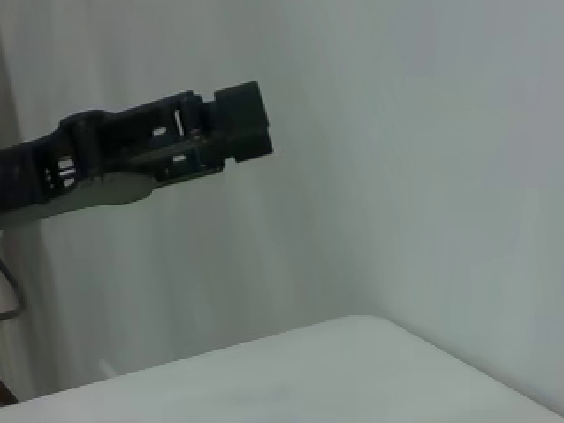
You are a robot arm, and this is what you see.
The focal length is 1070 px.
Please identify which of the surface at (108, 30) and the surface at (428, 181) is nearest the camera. Of the surface at (108, 30) and the surface at (428, 181), nearest the camera position is the surface at (428, 181).
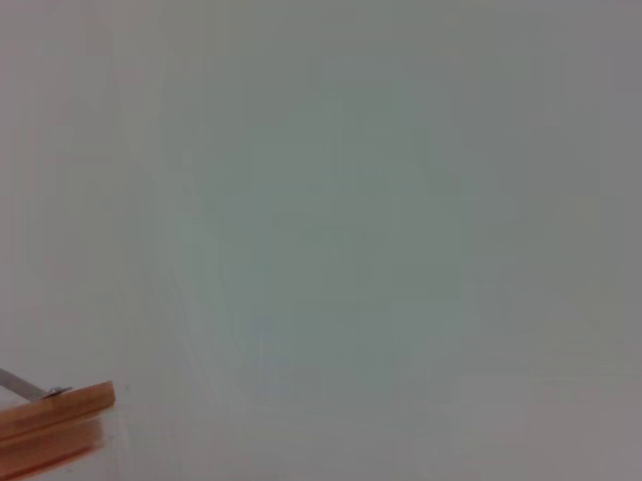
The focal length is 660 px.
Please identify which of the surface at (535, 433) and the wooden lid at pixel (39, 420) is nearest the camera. Of the surface at (535, 433) and the wooden lid at pixel (39, 420), nearest the camera position is the wooden lid at pixel (39, 420).
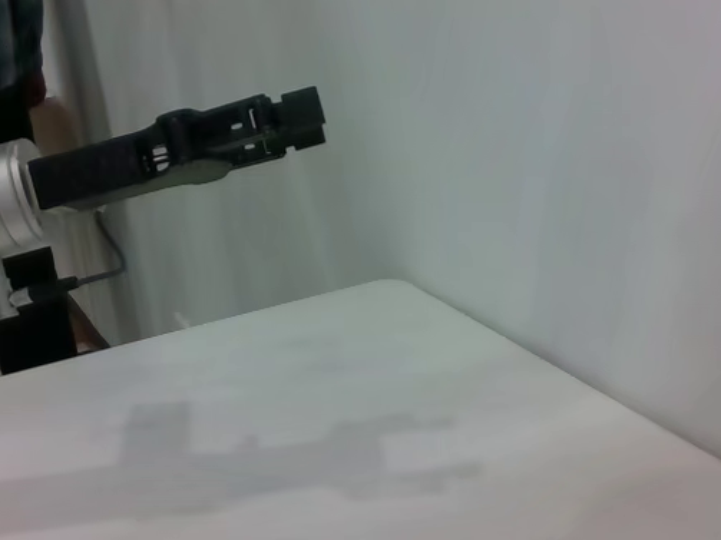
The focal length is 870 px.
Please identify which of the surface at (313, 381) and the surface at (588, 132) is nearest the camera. Of the surface at (313, 381) and the surface at (588, 132), nearest the camera position is the surface at (588, 132).
